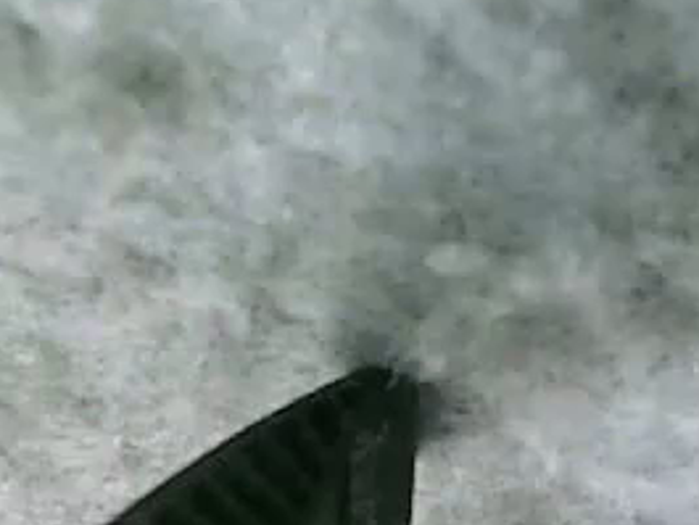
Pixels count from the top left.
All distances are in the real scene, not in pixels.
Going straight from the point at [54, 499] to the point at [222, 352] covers 3.8 centimeters.
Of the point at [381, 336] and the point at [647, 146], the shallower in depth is the point at [647, 146].
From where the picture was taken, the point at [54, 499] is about 13.4 centimeters away.
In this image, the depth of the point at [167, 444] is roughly 12.2 centimeters.
